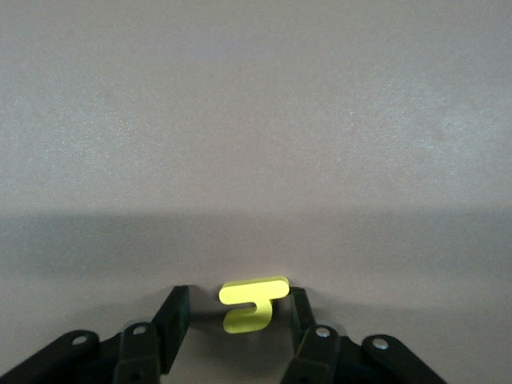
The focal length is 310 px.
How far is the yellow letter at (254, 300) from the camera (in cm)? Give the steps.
Actual size ≈ 2.5 cm
Edges: (252, 279), (258, 329)
Apparent size = √((258 − 252)² + (329 − 279)²) = 50 px
Distance from the camera = focal length × actual size ÷ apparent size = 310 × 2.5 ÷ 50 = 15.5 cm
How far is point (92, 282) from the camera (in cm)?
15.4
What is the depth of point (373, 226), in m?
0.150
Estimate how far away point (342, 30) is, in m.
0.147
